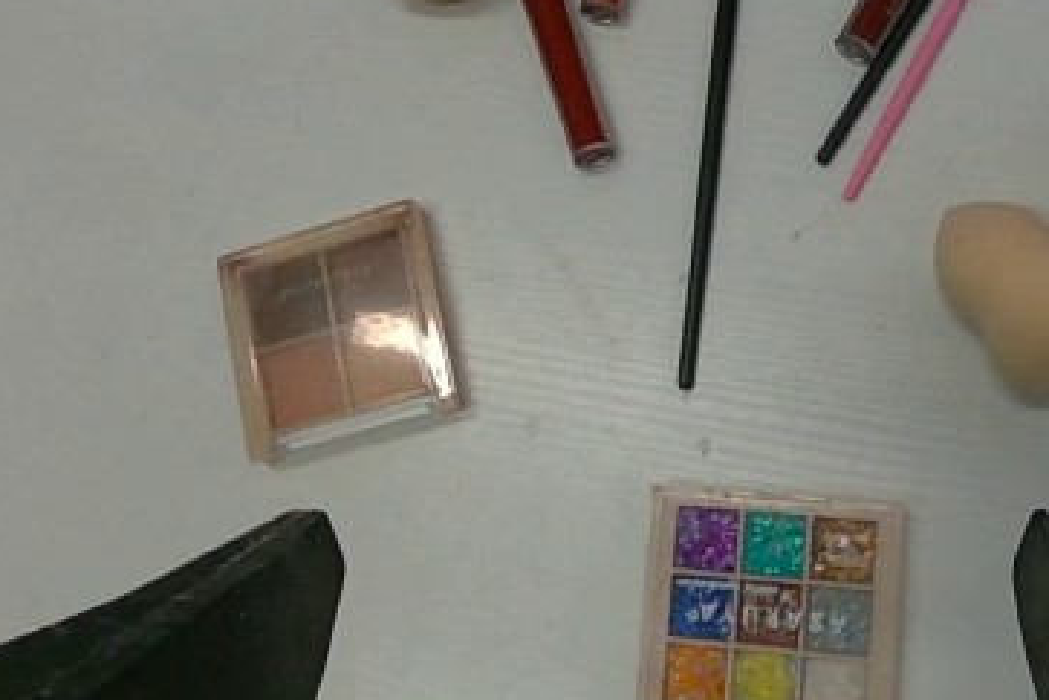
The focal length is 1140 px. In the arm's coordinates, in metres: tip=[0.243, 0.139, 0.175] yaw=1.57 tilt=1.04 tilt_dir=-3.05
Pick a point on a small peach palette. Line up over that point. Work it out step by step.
Small peach palette: at (336, 308)
Where the gripper would land: (783, 559)
Gap right in the image ≈ -0.135 m
Gap up in the image ≈ 0.077 m
Image right, in the arm's axes = (cos(yaw), sin(yaw)) = (cos(1.57), sin(1.57)) = (0.001, 1.000)
Image up, in the arm's axes = (-sin(yaw), cos(yaw)) = (-1.000, 0.001)
Move = gap right × image right + gap up × image up = -0.135 × (0.001, 1.000) + 0.077 × (-1.000, 0.001) = (-0.077, -0.135) m
New position = tip + move = (0.243, 0.139) + (-0.077, -0.135) = (0.166, 0.004) m
Length of the move = √((-0.077)² + (-0.135)²) = 0.155 m
Lined up already (within 0.02 m)? 0.155 ≥ 0.02, so no
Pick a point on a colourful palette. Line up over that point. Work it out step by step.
Colourful palette: at (773, 585)
Where the gripper would land: (783, 559)
Gap right in the image ≈ -0.003 m
Gap up in the image ≈ -0.007 m
Image right, in the arm's axes = (cos(yaw), sin(yaw)) = (cos(1.57), sin(1.57)) = (0.001, 1.000)
Image up, in the arm's axes = (-sin(yaw), cos(yaw)) = (-1.000, 0.001)
Move = gap right × image right + gap up × image up = -0.003 × (0.001, 1.000) + (-0.007) × (-1.000, 0.001) = (0.007, -0.003) m
New position = tip + move = (0.243, 0.139) + (0.007, -0.003) = (0.250, 0.136) m
Length of the move = √(0.007² + (-0.003)²) = 0.008 m
Lined up already (within 0.02 m)? 0.008 < 0.02, so yes
